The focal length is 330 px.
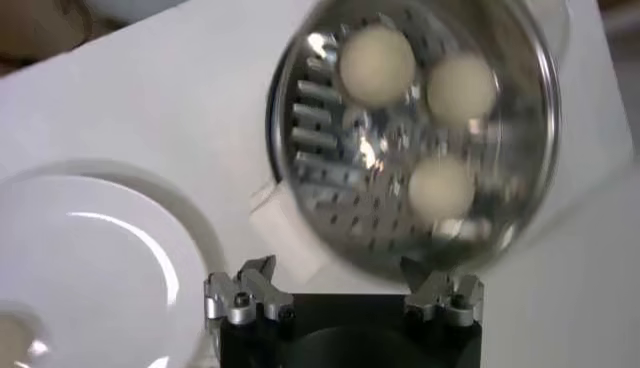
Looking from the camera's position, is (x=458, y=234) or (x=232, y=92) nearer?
(x=458, y=234)

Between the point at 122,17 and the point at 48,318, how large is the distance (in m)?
0.835

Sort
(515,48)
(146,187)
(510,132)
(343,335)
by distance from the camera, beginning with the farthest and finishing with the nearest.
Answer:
(146,187), (510,132), (515,48), (343,335)

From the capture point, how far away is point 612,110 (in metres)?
0.659

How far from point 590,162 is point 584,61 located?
198 millimetres

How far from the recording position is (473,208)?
37.7 cm

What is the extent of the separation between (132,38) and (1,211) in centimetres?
25.1

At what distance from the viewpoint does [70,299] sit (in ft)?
1.338

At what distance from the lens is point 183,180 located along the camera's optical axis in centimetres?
43.7

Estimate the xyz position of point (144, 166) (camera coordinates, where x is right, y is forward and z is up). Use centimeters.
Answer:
(-23.2, 42.1, 2.4)

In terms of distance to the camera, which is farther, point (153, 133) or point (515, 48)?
point (153, 133)

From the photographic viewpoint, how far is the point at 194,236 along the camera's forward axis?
0.448 meters

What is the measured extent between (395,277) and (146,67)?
1.276 feet

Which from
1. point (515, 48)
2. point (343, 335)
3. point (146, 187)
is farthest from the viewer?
point (146, 187)

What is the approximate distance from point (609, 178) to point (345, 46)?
2.251 ft

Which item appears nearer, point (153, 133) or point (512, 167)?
point (512, 167)

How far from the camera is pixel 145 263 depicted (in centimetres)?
42.5

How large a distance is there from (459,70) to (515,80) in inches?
2.69

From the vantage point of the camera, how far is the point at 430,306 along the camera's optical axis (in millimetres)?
152

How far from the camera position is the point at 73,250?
402mm

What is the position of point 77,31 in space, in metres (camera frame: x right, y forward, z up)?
(-0.780, 1.027, 0.487)

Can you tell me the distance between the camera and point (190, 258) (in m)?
0.429

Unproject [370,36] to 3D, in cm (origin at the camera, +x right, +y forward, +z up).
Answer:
(4.5, 31.7, 14.5)
